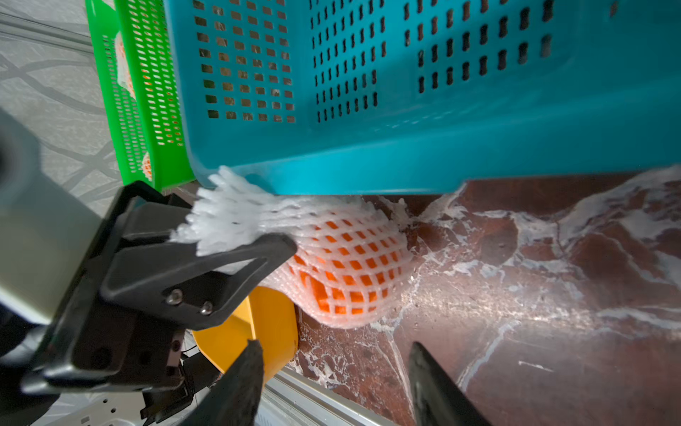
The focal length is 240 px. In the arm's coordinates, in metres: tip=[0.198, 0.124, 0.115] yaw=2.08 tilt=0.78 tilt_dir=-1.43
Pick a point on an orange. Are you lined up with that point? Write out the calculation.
Orange: pixel (349, 272)
Spot straight below the gripper: (437, 264)
Gap right in the image: about -0.019 m
Gap up in the image: about 0.014 m (measured parallel to the ground, though from here the point appears below the landing spot)
Image right, in the arm's axes = (cos(yaw), sin(yaw)) = (cos(2.08), sin(2.08)) = (-0.487, 0.873)
Image up, in the arm's axes = (-sin(yaw), cos(yaw)) = (-0.873, -0.487)
Move = gap right * image right + gap up * image up = -0.019 * (-0.487, 0.873) + 0.014 * (-0.873, -0.487) = (-0.003, -0.023) m
New position = tip + move = (0.198, 0.124) + (-0.003, -0.023) = (0.195, 0.101) m
Distance to move = sqrt((-0.003)^2 + (-0.023)^2) = 0.023 m
Lined up (within 0.02 m)? 0.023 >= 0.02, so no
